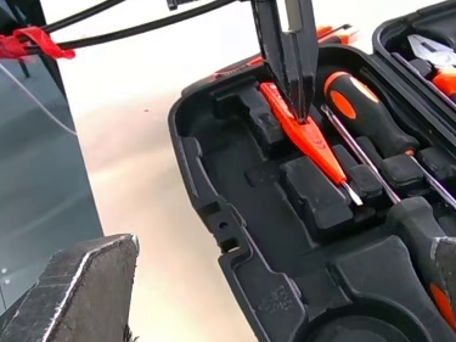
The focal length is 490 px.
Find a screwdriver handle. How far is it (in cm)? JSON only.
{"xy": [353, 101], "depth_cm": 28.4}
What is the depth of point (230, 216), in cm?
23.2
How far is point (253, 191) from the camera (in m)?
0.274
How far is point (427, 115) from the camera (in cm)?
26.3
